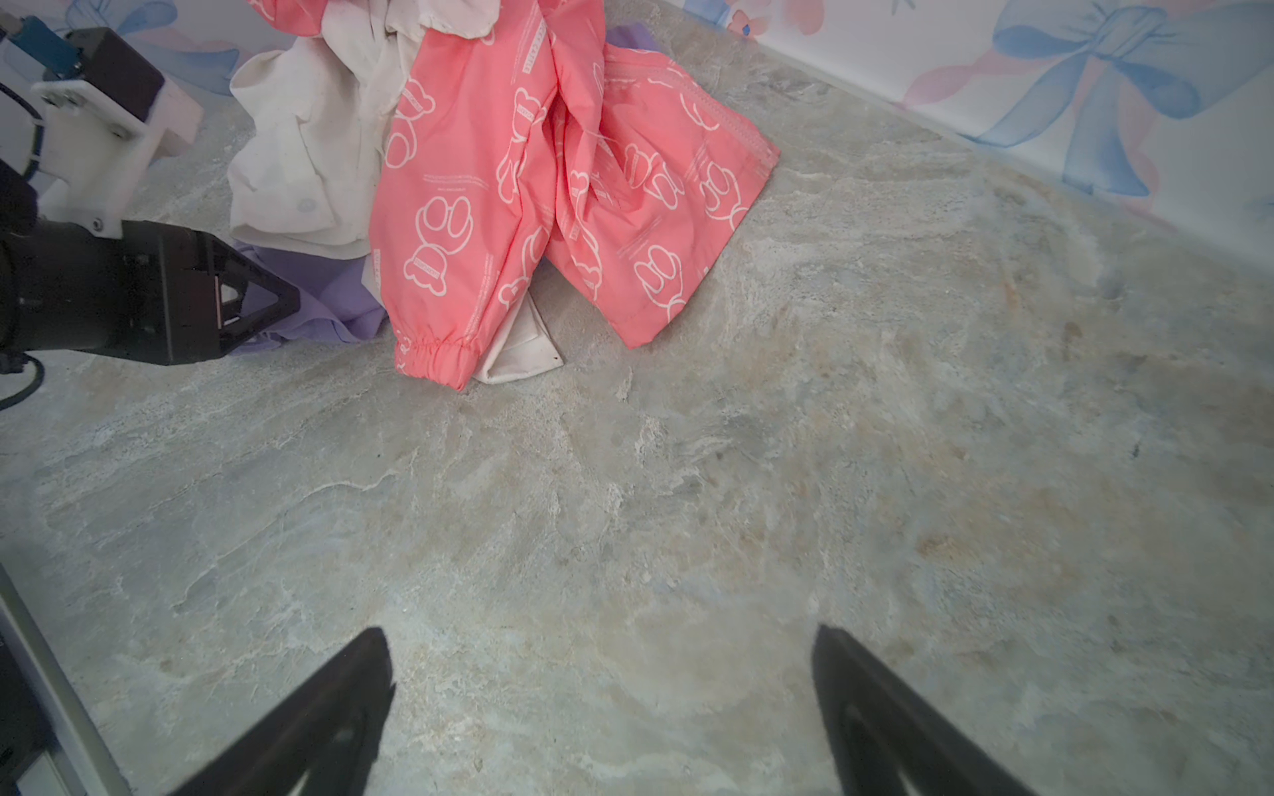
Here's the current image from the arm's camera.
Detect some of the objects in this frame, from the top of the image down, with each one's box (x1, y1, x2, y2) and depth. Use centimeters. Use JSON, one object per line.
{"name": "pink paw print garment", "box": [370, 0, 778, 389], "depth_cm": 29.4}
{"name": "white cloth garment", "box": [228, 0, 499, 259], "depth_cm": 35.3}
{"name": "purple cloth", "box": [606, 23, 662, 52], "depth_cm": 39.9}

